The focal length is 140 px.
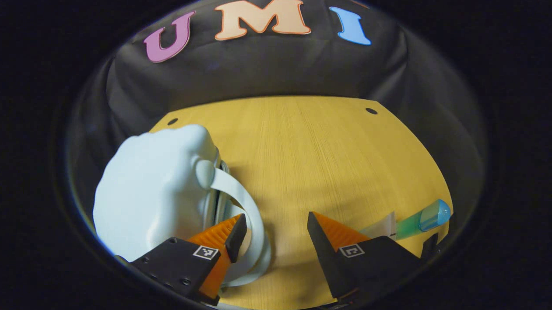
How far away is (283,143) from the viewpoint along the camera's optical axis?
0.350 metres

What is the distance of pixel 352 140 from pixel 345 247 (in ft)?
1.153

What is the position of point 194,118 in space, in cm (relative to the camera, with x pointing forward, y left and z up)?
(49.0, 33.6, 17.5)

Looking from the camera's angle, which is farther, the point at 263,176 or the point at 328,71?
the point at 328,71

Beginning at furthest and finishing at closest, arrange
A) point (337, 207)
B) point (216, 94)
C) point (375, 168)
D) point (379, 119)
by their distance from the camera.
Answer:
1. point (216, 94)
2. point (379, 119)
3. point (375, 168)
4. point (337, 207)

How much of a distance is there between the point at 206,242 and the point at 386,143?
1.609 ft

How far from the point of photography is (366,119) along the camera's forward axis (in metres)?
0.428

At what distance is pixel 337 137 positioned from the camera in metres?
0.361

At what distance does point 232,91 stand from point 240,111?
15.7cm

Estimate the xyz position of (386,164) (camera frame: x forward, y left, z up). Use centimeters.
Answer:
(28.3, -28.8, -2.6)

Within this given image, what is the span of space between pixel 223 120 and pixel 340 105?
1.508 ft

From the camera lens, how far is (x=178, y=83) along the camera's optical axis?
44.5 centimetres

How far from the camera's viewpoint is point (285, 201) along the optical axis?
0.240 meters

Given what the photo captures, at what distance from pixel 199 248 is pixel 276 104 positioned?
538 mm

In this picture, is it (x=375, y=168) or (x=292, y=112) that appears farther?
(x=292, y=112)

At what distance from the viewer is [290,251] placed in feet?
0.565

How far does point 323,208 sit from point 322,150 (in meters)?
0.160

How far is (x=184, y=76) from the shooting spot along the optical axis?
1.388 feet

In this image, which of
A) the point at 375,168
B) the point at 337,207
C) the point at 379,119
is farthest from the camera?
the point at 379,119

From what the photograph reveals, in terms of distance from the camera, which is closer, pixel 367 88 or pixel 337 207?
pixel 337 207

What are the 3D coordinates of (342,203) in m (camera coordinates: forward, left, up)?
(0.228, -0.127, -0.103)

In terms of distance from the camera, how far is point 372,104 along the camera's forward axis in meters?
0.527

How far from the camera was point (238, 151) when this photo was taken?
1.107 feet
